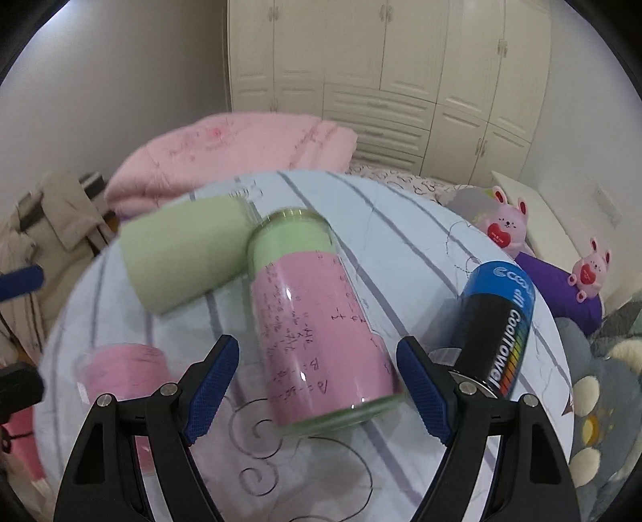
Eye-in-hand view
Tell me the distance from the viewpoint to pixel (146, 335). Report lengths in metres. Estimated at 0.162 m.
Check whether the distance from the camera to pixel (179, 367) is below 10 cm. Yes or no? no
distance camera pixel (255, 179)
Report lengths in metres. 0.317 m.
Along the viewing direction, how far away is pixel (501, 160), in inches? That's 50.7 in.
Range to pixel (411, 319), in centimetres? Close to 18.3 cm.
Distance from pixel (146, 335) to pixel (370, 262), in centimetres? ~20.4 cm
